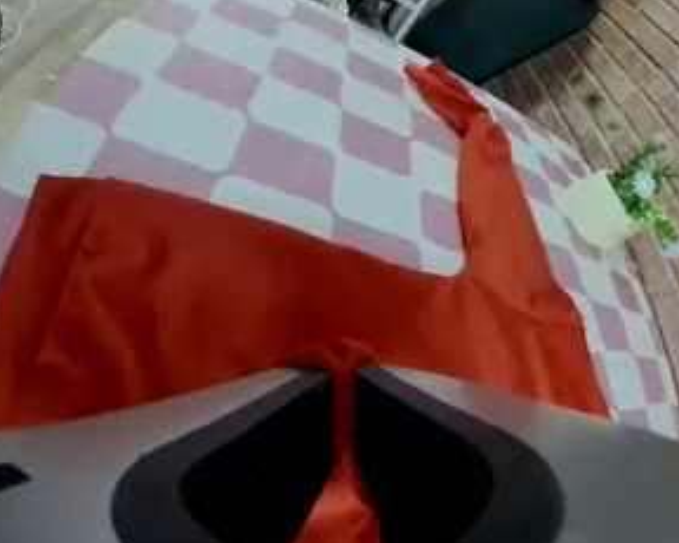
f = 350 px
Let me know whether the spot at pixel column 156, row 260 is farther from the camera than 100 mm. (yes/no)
Yes
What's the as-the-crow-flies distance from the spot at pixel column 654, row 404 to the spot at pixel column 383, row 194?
459 mm
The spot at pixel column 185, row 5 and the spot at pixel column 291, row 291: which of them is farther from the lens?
The spot at pixel column 185, row 5
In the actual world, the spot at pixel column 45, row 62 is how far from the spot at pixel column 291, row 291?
1449 mm
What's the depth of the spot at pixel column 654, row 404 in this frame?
379 mm
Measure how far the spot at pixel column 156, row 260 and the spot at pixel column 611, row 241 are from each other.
572 mm
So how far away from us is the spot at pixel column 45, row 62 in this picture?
929 mm
